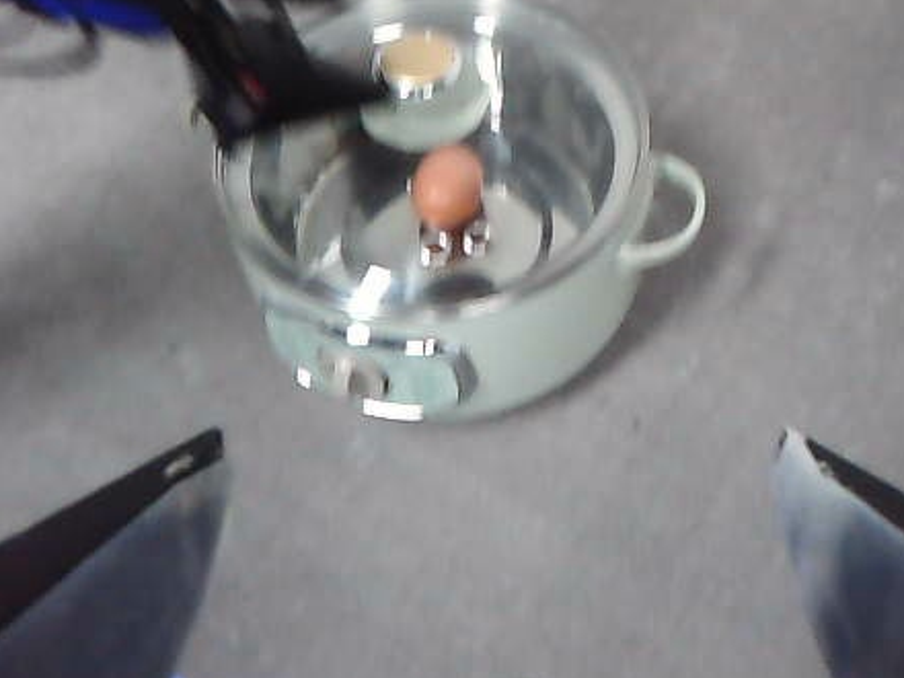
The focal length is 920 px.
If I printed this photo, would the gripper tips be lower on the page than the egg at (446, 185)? yes
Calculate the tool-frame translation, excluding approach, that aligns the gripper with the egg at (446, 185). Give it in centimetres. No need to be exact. 3cm left / 8cm down
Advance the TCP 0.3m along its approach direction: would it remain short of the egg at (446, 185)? yes
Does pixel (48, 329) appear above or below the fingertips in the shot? above
